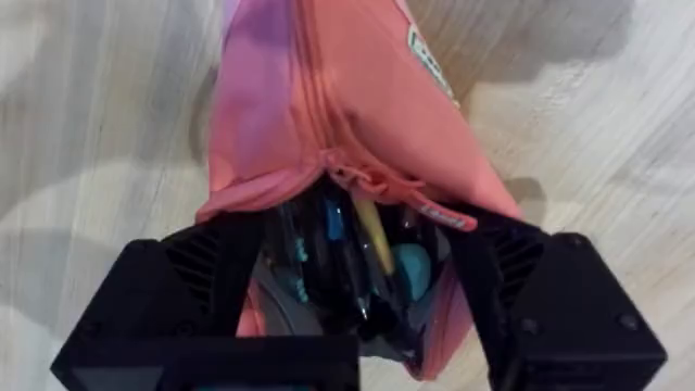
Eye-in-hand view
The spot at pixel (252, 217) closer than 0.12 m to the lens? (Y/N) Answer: N
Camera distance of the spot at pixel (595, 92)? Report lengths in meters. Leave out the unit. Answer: 0.195
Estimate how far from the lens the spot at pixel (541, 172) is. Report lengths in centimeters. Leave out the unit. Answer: 21.6
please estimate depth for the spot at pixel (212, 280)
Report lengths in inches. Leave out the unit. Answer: 6.0
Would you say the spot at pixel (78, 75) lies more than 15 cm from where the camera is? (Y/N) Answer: Y
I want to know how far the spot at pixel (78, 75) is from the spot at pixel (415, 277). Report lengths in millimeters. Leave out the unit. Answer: 224
